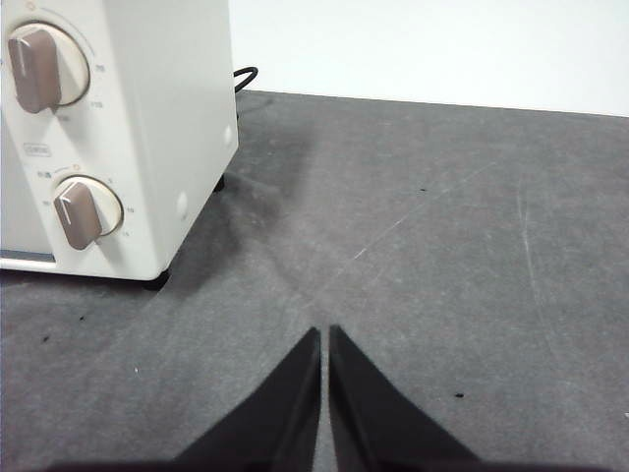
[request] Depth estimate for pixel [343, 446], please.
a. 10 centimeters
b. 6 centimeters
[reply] a
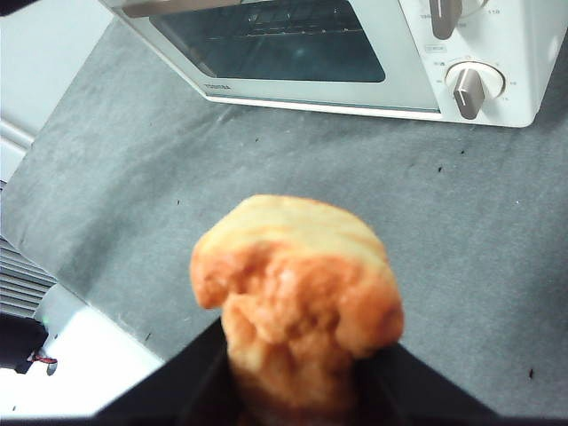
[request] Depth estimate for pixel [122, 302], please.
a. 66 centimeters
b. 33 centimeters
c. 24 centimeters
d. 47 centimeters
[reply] d
